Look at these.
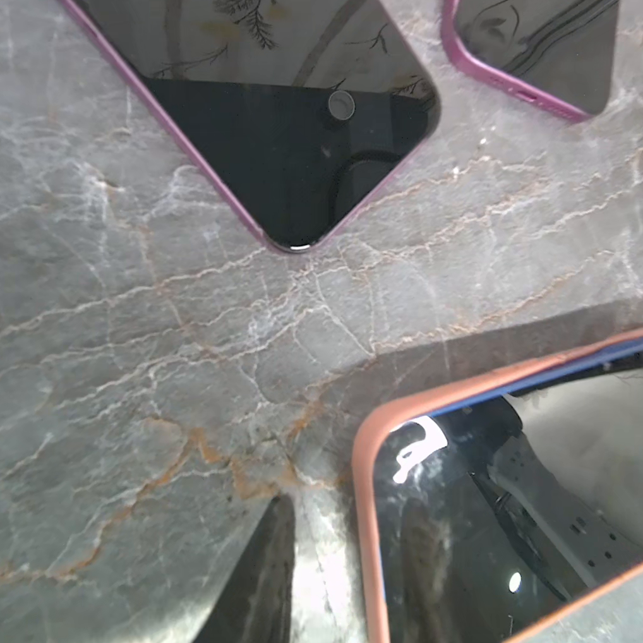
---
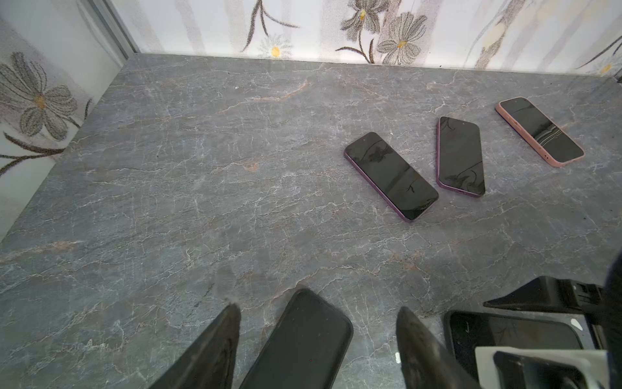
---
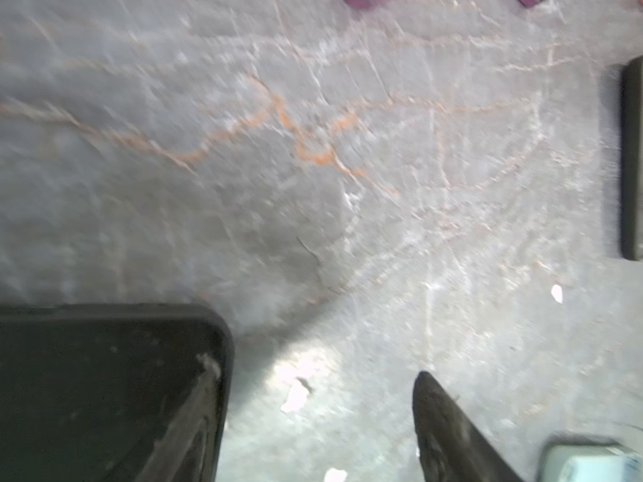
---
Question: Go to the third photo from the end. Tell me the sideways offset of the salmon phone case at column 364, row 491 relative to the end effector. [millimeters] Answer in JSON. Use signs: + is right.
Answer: {"right_mm": 6}

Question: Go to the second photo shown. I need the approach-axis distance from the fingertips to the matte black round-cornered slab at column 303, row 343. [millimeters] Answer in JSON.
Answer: {"estimate_mm": 76}

